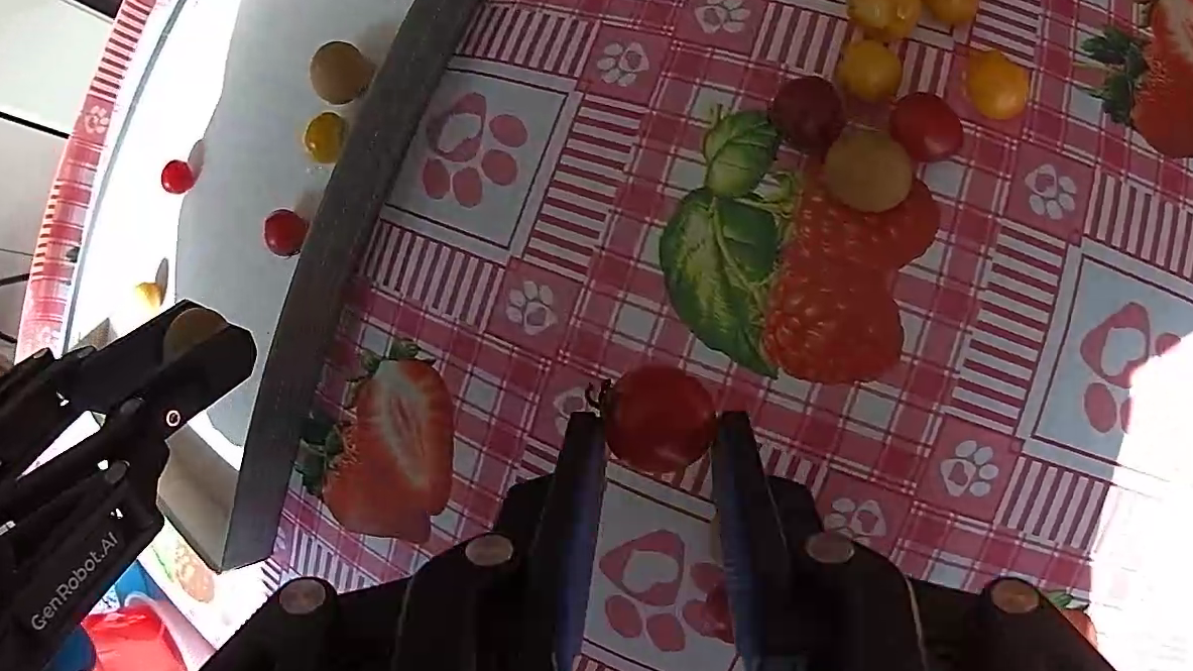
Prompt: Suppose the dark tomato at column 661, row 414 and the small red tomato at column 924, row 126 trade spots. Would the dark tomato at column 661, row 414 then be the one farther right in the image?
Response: Yes

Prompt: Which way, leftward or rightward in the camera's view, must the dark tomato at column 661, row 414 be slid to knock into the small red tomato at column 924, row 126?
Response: Rightward

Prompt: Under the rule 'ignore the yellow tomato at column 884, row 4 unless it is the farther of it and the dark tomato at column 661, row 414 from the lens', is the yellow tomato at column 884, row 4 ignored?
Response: No

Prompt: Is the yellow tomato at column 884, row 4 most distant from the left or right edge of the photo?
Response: Left

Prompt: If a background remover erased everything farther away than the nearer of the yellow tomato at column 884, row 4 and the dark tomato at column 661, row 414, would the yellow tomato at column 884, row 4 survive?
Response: No

